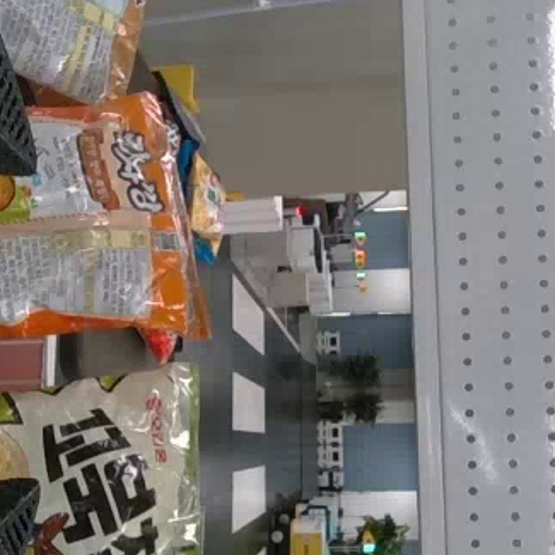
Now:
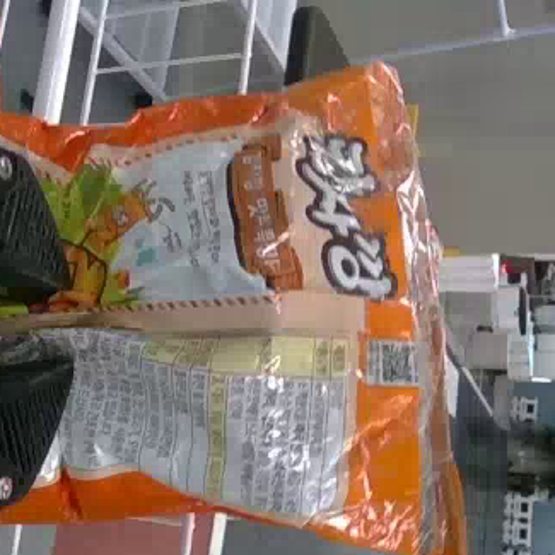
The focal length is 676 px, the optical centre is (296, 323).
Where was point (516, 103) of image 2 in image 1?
[278, 65]
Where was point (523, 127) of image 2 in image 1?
[285, 86]
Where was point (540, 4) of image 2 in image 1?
out of view
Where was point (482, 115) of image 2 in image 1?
[250, 75]
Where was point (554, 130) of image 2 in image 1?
[310, 89]
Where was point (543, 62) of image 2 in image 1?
[298, 29]
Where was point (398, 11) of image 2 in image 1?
out of view
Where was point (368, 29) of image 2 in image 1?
out of view
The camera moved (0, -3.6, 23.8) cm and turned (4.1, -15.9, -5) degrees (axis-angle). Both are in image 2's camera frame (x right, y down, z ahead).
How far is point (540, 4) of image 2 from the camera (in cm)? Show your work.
Match in image 1: out of view, so can't triangulate
Depth ≈ 154.7 cm
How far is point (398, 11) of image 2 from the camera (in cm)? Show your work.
Match in image 1: out of view, so can't triangulate
Depth ≈ 168.1 cm
